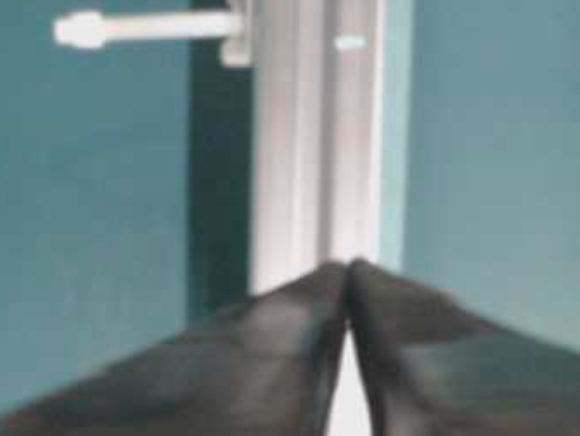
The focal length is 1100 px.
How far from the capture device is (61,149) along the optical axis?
12.19 inches

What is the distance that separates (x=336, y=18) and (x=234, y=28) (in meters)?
0.027

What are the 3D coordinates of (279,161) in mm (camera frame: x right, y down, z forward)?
(-2, -13, 253)

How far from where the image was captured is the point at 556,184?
305mm

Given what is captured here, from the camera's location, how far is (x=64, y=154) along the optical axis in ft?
1.016

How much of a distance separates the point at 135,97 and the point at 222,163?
3.0 cm

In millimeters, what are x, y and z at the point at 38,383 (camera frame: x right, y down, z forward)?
(-72, 47, 319)

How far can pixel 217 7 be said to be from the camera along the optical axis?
30.0 centimetres

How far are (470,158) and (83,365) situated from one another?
0.408 ft

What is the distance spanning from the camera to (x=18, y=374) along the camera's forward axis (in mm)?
318

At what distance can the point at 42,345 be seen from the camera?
1.038 ft

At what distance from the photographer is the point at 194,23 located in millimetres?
263

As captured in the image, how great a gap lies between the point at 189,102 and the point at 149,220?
0.114 feet

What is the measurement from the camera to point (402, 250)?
12.22 inches

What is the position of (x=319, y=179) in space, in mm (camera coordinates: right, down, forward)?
(7, -9, 255)

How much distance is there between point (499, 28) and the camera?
0.301 m

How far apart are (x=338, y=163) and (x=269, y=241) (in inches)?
0.95

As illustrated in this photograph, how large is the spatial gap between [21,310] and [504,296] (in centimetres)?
13.7
